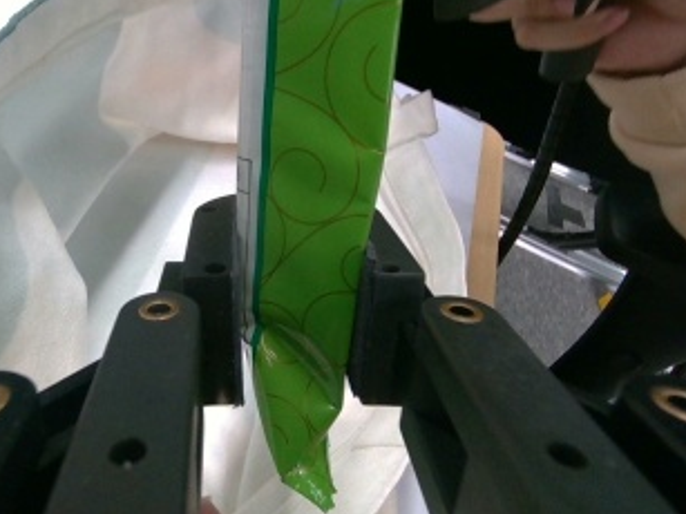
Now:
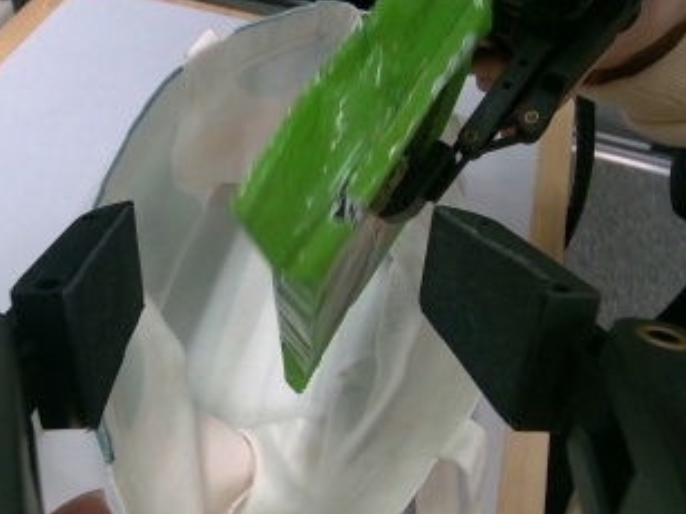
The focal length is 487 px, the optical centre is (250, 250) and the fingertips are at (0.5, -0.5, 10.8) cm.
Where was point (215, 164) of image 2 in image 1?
[154, 105]
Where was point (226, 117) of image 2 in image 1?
[177, 51]
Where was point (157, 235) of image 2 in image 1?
[67, 162]
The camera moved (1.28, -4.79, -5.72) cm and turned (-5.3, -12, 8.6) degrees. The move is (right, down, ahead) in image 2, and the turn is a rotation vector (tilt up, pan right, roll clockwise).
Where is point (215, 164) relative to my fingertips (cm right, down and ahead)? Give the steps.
Match in image 1: (154, 105)
Lens distortion: small
Without the rotation = (154, 105) rotated by (5.3, 12, -8.6) degrees = (232, 67)
Parallax in y = 67 - 164 = -97 px
Pixels from centre = 67 - 250 = -183 px
Depth = (focal length × move down - pixels from centre × move ahead) / parallax = (487 × (-4.79) - (-183) × (-5.72)) / (-97) = (-2332.73 - 1046.76) / (-97) = -3379.49 / (-97) = 34.8 cm
Right of the camera = (x - centre x) × depth / focal length = (215 - 250) × 34.8 / 487 = -2.5 cm
Down from the camera = (y - centre y) × depth / focal length = (164 - 250) × 34.8 / 487 = -6.1 cm
Offset = (right, down, depth) - fingertips = (-2.5, -6.1, 34.8) - (0.5, -0.5, 10.8) = (-3.0, -5.6, 24.0) cm
Between the fingers? no
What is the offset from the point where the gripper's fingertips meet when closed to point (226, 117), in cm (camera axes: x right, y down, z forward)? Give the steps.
Match in image 1: (177, 51)
Lens distortion: small
Without the rotation = (177, 51) rotated by (5.3, 12, -8.6) degrees = (245, 6)
Parallax in y = 6 - 117 = -111 px
Pixels from centre = 6 - 250 = -244 px
Depth = (focal length × move down - pixels from centre × move ahead) / parallax = (487 × (-4.79) - (-244) × (-5.72)) / (-111) = (-2332.73 - 1395.68) / (-111) = -3728.41 / (-111) = 33.6 cm
Right of the camera = (x - centre x) × depth / focal length = (226 - 250) × 33.6 / 487 = -1.7 cm
Down from the camera = (y - centre y) × depth / focal length = (117 - 250) × 33.6 / 487 = -9.2 cm
Offset = (right, down, depth) - fingertips = (-1.7, -9.2, 33.6) - (0.5, -0.5, 10.8) = (-2.2, -8.7, 22.8) cm
Between the fingers? no
